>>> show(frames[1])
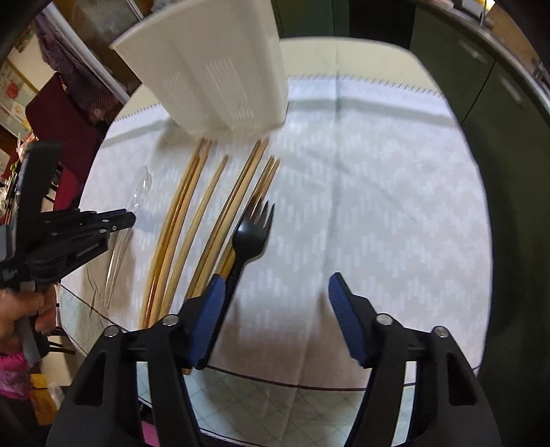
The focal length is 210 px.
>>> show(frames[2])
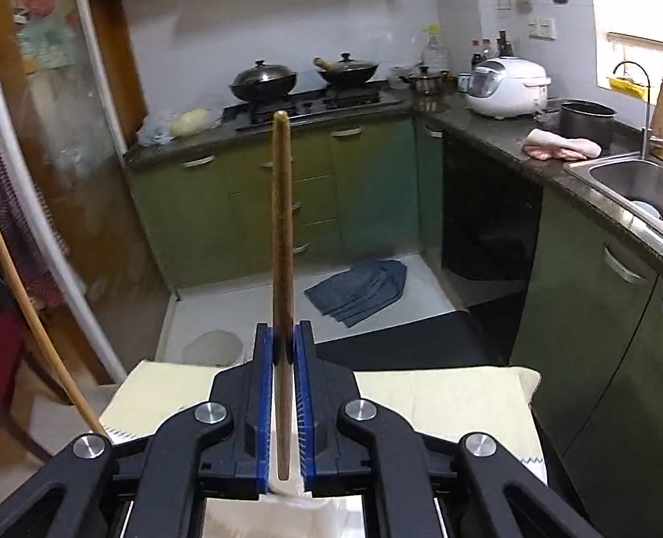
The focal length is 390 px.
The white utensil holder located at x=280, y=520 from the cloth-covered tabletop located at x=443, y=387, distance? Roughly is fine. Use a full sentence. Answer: The estimated distance from the cloth-covered tabletop located at x=443, y=387 to the white utensil holder located at x=280, y=520 is 0.29 meters.
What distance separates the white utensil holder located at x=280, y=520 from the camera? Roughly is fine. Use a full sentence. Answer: The camera sees the white utensil holder located at x=280, y=520 at a depth of 0.28 meters.
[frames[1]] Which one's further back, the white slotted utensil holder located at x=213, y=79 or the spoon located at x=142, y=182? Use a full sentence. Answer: Between the white slotted utensil holder located at x=213, y=79 and the spoon located at x=142, y=182, the more distant from the lens is the spoon.
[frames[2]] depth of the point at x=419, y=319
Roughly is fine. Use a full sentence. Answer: The point at x=419, y=319 lies at roughly 1.66 meters from the camera.
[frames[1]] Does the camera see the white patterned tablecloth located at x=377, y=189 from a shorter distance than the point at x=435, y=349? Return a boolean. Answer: false
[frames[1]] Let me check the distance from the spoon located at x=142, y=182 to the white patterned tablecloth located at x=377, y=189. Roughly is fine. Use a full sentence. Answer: From the spoon located at x=142, y=182 to the white patterned tablecloth located at x=377, y=189 it is 0.27 meters.
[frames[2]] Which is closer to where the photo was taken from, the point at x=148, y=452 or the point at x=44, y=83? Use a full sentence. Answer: Of the point at x=148, y=452 and the point at x=44, y=83, the shallower in depth is the point at x=148, y=452.
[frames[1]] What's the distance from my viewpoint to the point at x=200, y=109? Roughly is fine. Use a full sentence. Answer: In camera coordinates, the point at x=200, y=109 has a depth of 0.19 meters.
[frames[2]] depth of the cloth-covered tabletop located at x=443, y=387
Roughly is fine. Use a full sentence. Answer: The camera sees the cloth-covered tabletop located at x=443, y=387 at a depth of 0.49 meters.
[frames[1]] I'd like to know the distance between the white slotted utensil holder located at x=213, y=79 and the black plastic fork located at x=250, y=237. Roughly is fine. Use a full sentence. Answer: A string stretched from the white slotted utensil holder located at x=213, y=79 to the black plastic fork located at x=250, y=237 would measure 0.15 meters.
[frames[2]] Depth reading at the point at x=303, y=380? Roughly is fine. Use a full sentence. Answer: The point at x=303, y=380 lies at roughly 0.10 meters from the camera.
